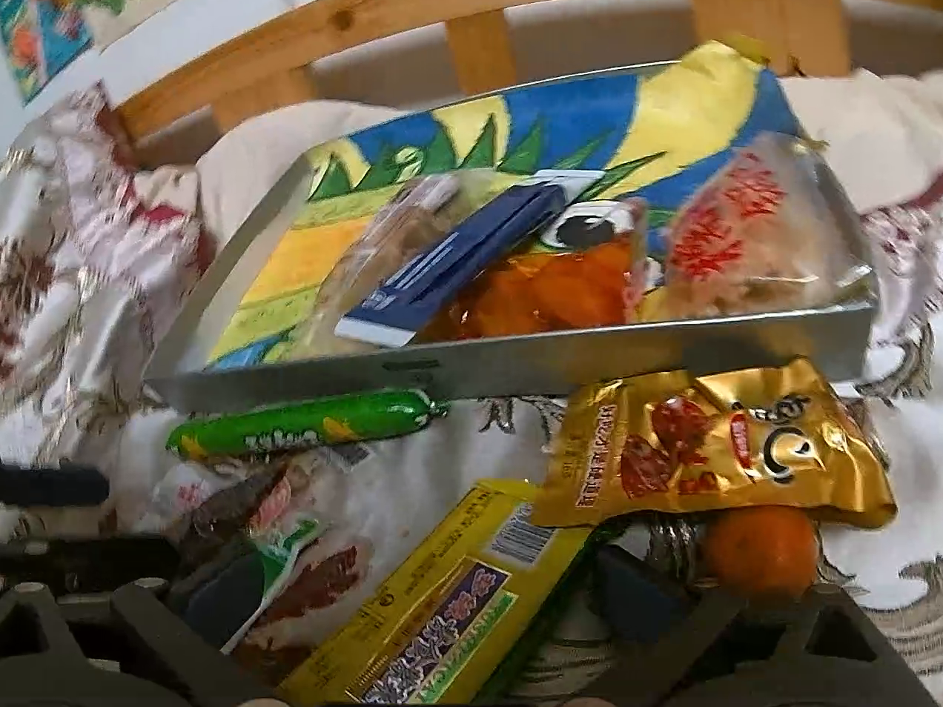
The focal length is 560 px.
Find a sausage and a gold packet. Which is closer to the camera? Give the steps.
Sausage: pixel (302, 423), depth ≈ 22.4 cm
Gold packet: pixel (709, 453), depth ≈ 13.8 cm
Comparison: 13.8 < 22.4
Answer: gold packet
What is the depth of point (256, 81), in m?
0.43
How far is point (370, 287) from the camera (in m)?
0.24
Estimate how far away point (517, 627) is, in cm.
13.2
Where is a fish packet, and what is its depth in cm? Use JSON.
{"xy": [258, 510], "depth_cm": 20.8}
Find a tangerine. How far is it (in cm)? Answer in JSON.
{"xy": [762, 550], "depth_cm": 11.6}
